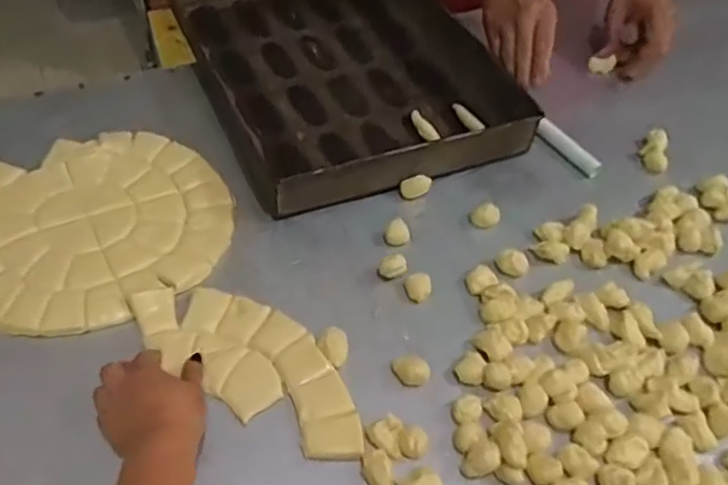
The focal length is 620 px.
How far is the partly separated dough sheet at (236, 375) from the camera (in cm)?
62.2
